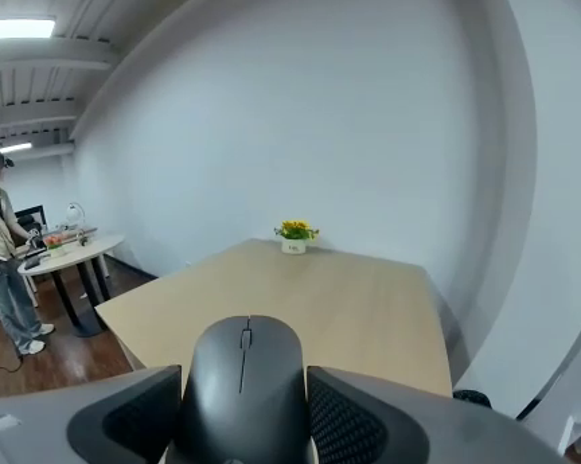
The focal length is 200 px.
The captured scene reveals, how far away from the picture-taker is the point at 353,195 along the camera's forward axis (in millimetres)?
1038

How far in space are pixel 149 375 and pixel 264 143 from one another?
1.260 meters

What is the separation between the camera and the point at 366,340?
0.447m

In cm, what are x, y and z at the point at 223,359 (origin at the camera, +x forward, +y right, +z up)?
(7.9, -3.0, -6.0)

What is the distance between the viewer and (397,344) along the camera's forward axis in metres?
0.433

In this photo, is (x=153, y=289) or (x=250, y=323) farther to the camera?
(x=153, y=289)

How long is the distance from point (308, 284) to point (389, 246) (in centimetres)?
52.1

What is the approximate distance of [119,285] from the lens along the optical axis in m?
1.966

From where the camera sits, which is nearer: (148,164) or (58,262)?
(58,262)

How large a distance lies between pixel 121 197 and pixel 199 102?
1707mm

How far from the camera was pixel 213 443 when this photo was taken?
0.046 m

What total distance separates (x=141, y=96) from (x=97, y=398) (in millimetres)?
2465

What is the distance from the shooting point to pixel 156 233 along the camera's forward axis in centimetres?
183.2

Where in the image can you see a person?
(0, 253)

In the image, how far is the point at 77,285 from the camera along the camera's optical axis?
1865mm

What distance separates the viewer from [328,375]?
7.6 cm

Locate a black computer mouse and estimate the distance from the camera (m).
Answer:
(244, 421), 0.055 m

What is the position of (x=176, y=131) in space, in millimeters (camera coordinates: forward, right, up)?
(1428, -862, 850)

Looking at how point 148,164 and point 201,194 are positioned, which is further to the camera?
point 148,164
